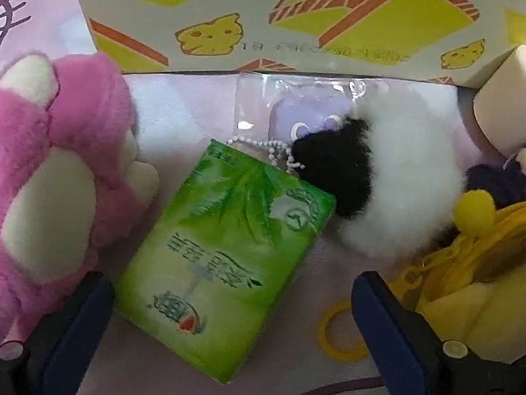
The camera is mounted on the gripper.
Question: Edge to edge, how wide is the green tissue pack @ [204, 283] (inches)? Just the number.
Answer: 1.9

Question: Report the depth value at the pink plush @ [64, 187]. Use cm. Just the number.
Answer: 10.5

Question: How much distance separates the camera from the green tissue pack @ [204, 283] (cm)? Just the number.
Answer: 11.3

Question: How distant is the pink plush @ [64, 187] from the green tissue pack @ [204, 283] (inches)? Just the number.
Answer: 2.1

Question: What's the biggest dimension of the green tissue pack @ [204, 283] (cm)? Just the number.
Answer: 7.1

